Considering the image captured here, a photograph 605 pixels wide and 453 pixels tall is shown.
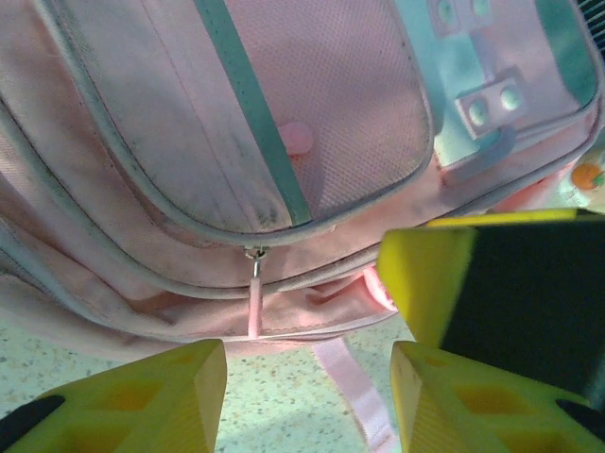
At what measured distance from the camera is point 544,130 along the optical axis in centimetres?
23.6

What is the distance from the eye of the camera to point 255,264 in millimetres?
157

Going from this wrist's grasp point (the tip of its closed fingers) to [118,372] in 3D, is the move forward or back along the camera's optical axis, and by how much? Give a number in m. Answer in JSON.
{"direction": "back", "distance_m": 0.020}

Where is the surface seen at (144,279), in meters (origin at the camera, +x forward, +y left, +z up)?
(0.148, 0.064, -0.022)

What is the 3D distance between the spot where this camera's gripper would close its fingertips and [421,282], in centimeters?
3.7

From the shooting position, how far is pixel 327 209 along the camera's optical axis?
15.7cm

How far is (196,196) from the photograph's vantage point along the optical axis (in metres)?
0.13

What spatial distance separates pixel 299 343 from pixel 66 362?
4.92 inches

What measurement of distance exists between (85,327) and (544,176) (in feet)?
0.91

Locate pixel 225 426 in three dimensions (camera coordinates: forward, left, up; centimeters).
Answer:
(22.8, 4.8, -12.5)

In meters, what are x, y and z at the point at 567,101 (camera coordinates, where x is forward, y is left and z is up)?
(0.249, -0.182, 0.086)

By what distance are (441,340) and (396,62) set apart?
14.4 cm

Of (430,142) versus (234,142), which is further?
(430,142)

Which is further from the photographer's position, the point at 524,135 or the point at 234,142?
the point at 524,135

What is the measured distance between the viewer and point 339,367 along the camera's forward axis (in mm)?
273

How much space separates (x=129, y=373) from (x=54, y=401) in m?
0.01

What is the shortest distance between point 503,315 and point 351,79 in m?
0.13

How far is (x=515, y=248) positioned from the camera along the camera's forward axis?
8.2cm

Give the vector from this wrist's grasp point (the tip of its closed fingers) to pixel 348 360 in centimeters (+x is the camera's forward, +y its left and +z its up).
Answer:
(18.4, -3.3, -6.8)

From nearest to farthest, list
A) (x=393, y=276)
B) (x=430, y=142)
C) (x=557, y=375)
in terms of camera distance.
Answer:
1. (x=557, y=375)
2. (x=393, y=276)
3. (x=430, y=142)

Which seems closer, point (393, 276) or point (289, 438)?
point (393, 276)

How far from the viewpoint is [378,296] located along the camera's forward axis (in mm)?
210

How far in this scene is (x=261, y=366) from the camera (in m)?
0.24

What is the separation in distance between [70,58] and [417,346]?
0.461 feet

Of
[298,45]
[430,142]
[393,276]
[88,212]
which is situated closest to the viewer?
[393,276]

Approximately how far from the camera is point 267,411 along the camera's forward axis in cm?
24.2

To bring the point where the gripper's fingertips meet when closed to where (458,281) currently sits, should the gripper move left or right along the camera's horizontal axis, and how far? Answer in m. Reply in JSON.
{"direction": "right", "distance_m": 0.036}
